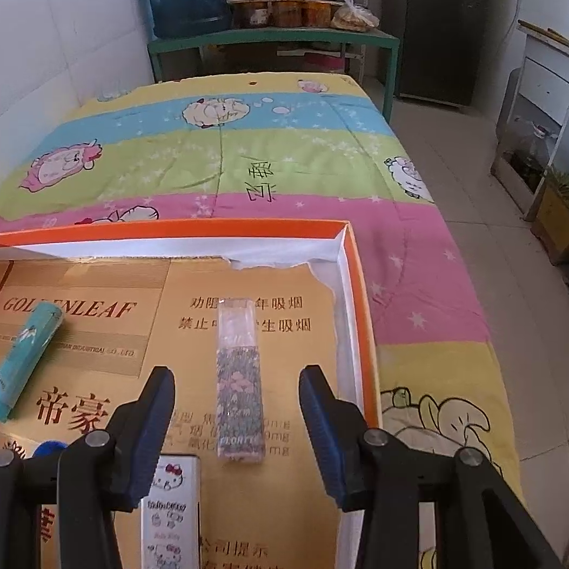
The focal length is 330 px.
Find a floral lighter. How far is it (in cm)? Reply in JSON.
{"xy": [240, 390], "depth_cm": 13.9}
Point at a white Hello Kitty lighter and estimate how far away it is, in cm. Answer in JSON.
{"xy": [172, 533], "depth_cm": 10.8}
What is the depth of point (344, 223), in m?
0.182
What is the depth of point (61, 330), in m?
0.188
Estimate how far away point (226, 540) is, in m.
0.115
